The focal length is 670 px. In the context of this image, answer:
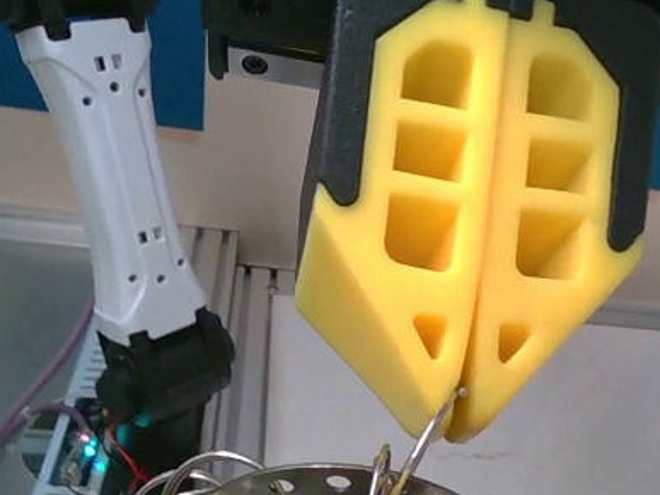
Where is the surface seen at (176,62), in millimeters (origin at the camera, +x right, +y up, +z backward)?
(-148, 178, -672)

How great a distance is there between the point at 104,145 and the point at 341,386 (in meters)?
0.333

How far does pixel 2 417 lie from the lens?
21.72 inches

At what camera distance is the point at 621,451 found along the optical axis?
61.7 cm

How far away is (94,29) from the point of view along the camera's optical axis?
0.392m

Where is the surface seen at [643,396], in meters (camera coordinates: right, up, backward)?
(0.332, -0.157, -0.682)

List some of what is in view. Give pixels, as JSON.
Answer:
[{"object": "keyring", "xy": [418, 449]}]

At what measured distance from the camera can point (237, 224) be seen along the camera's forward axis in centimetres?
79.8

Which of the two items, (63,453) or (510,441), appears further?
(510,441)

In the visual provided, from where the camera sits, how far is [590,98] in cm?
10.3

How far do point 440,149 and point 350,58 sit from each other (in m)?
0.019

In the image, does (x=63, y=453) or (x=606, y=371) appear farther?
(x=606, y=371)

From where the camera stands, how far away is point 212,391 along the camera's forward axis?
0.473 metres

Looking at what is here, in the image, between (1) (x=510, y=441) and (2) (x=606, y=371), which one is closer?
(1) (x=510, y=441)

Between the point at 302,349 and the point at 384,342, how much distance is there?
1.915 feet

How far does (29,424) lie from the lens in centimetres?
55.0

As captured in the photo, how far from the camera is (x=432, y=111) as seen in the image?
0.099 m
